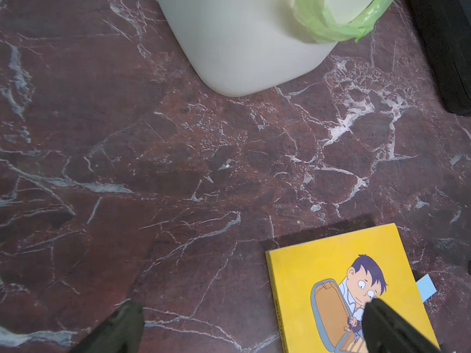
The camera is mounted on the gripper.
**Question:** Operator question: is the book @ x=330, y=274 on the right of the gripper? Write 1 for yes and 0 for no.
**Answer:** 1

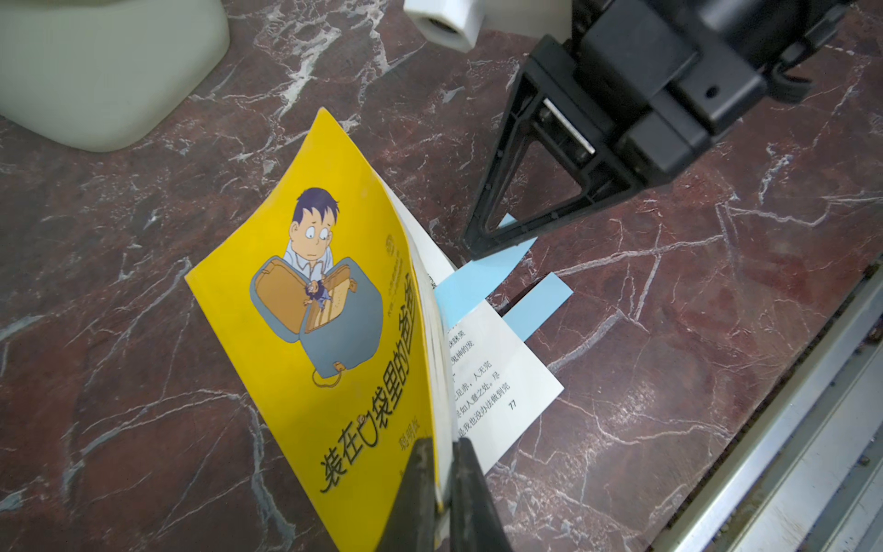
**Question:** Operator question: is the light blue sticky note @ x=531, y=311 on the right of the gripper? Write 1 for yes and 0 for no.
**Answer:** 1

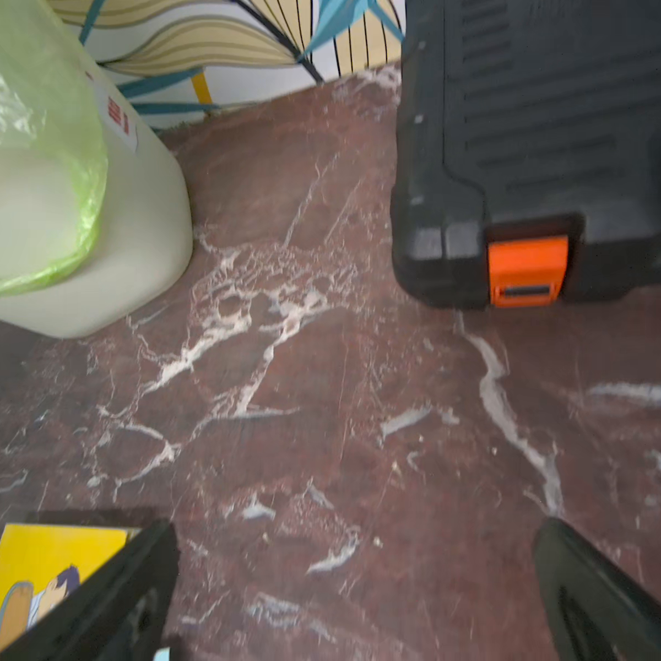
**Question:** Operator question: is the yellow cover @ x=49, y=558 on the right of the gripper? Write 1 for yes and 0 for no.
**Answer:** 0

